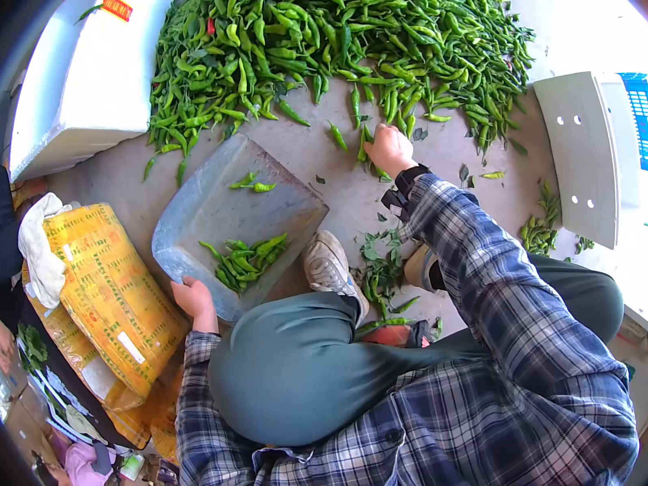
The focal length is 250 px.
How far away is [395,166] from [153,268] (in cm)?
64.3

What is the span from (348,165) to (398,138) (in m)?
0.14

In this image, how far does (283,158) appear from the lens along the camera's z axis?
1.679 feet

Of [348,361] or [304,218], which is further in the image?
[304,218]

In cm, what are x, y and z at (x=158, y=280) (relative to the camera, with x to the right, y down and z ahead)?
(-46.1, 9.8, 57.4)

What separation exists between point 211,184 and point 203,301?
252 millimetres

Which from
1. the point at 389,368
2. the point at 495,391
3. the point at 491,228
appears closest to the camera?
the point at 495,391

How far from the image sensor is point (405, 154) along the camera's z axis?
1.300ft

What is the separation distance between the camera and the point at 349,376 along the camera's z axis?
0.20 meters

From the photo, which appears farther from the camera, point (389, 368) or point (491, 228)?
point (389, 368)

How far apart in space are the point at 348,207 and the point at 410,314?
1.102 ft

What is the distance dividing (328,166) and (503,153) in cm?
48.2

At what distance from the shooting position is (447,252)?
28.1 centimetres

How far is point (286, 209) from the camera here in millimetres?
543

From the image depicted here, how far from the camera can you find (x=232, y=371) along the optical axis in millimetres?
161

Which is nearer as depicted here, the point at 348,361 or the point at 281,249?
the point at 348,361

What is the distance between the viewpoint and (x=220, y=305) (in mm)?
498

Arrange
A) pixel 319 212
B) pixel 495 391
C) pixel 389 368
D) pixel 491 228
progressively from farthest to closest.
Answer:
pixel 319 212 → pixel 389 368 → pixel 491 228 → pixel 495 391

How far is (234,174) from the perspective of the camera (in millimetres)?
507

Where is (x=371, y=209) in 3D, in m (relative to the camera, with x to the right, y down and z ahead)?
(0.107, -0.076, 0.547)

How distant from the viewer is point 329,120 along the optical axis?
47.8cm

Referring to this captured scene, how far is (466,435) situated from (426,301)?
52.3cm

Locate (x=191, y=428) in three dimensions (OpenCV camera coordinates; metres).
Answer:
(-0.179, 0.236, 0.221)
